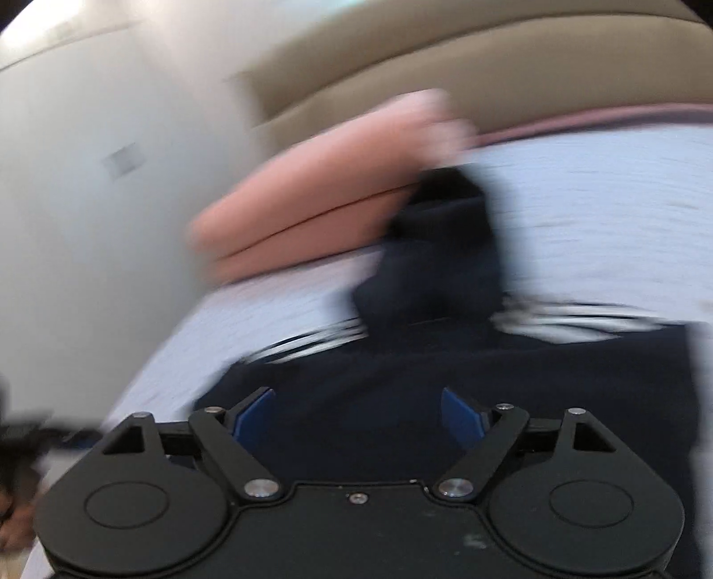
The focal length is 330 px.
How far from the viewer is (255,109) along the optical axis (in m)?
1.01

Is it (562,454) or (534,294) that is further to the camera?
(534,294)

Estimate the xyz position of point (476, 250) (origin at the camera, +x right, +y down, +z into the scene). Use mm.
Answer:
(130, -71, 362)

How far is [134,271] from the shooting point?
117.6 centimetres

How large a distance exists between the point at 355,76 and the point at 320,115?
0.18 meters

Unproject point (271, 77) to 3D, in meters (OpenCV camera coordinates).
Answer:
(-0.321, -0.821, 0.914)

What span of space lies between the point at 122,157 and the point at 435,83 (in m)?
1.35

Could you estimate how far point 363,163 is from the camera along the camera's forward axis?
1.596ft

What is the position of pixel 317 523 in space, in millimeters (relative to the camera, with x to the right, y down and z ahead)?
(-8, 36, 47)

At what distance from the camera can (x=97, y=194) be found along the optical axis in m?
1.01

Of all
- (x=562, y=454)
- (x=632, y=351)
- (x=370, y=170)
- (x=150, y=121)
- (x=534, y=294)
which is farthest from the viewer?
(x=150, y=121)

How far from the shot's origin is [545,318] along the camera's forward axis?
0.28 m

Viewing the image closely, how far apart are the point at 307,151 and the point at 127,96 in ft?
4.62

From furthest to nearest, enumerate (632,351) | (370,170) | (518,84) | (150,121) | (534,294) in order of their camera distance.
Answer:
1. (150,121)
2. (518,84)
3. (370,170)
4. (534,294)
5. (632,351)

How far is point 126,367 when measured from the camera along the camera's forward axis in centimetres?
111.3

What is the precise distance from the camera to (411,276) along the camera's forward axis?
1.183 ft

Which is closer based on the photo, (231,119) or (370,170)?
(370,170)

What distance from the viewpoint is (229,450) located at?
6.8cm

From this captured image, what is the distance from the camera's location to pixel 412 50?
756 millimetres

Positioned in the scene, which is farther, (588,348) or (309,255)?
(309,255)

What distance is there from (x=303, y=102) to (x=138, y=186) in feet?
2.83

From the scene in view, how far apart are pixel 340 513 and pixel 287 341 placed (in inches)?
16.22

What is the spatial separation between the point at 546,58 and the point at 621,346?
0.90m
